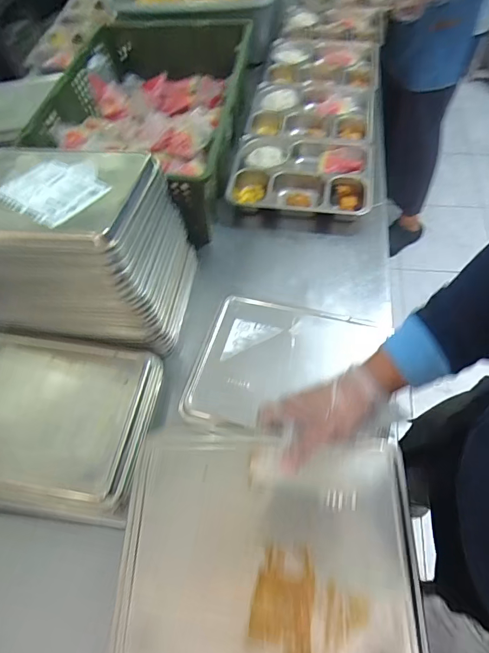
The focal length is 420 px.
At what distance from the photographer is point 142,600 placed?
0.373 metres

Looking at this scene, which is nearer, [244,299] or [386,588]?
[386,588]

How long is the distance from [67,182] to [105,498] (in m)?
0.424

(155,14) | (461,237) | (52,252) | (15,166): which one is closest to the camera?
(52,252)

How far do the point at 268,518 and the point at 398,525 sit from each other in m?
0.129

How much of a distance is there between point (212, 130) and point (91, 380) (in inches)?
19.72

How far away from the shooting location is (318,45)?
110.9cm

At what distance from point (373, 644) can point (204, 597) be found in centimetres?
15.2

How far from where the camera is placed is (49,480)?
1.730ft

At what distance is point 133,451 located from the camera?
56.7cm

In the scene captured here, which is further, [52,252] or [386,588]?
[52,252]

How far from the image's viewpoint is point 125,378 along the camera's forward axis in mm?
597

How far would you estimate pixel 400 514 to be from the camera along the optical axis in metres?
0.416

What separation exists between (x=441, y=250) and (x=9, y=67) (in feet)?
7.730

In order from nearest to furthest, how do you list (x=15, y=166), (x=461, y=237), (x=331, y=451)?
(x=331, y=451) → (x=15, y=166) → (x=461, y=237)

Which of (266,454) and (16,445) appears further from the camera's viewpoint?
(16,445)

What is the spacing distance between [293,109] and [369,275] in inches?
19.09

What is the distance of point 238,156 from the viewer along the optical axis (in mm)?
922

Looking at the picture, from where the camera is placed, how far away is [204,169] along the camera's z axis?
2.337 ft

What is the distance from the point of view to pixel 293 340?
62.1 centimetres

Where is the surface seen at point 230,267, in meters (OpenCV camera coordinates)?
(-0.025, -0.110, 0.780)

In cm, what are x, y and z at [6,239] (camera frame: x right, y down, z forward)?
(-30.0, -11.0, 52.9)

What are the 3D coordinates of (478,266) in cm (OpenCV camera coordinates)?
(23.2, -5.9, 40.9)
